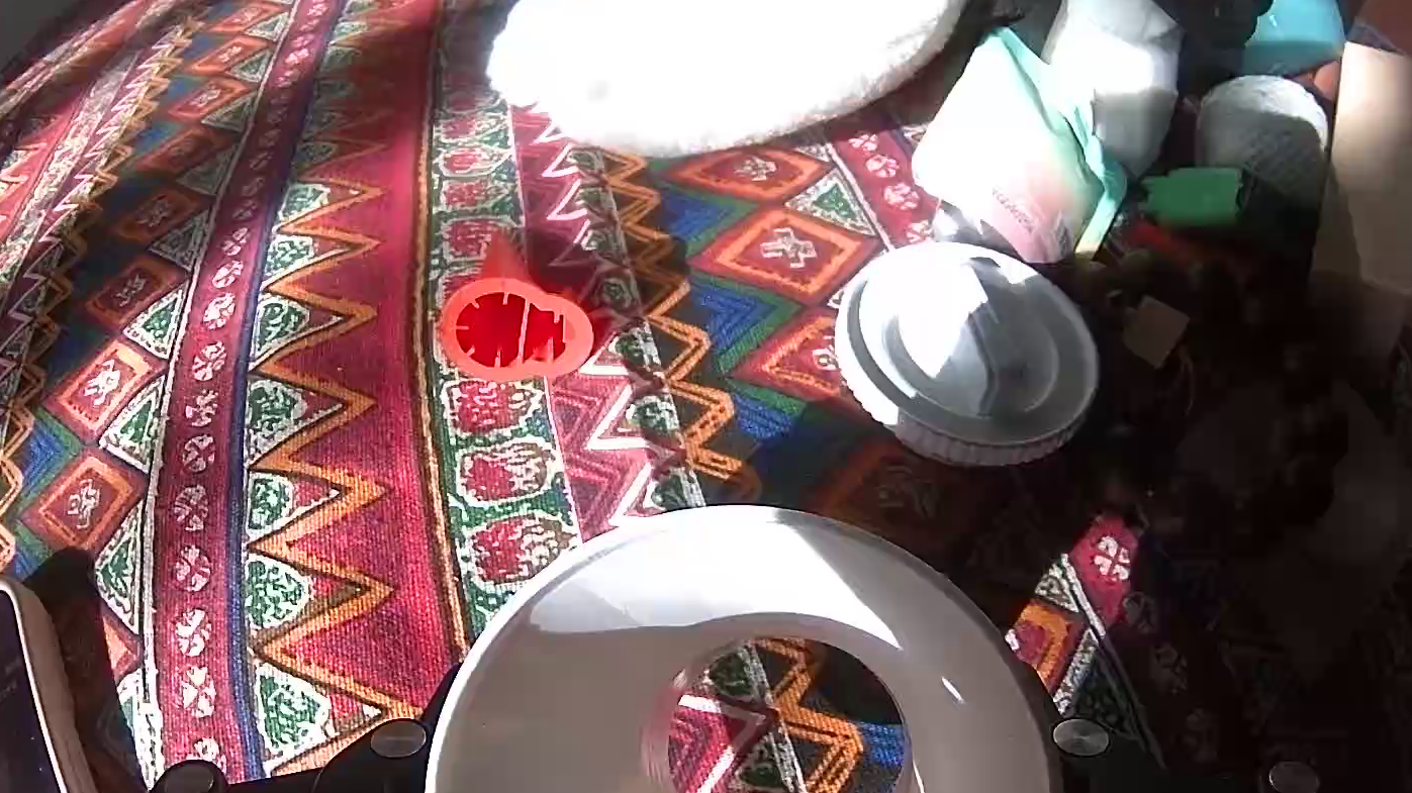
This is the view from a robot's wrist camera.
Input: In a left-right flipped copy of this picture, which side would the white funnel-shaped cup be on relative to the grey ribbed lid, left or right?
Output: Right.
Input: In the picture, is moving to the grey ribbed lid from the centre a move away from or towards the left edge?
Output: Away from.
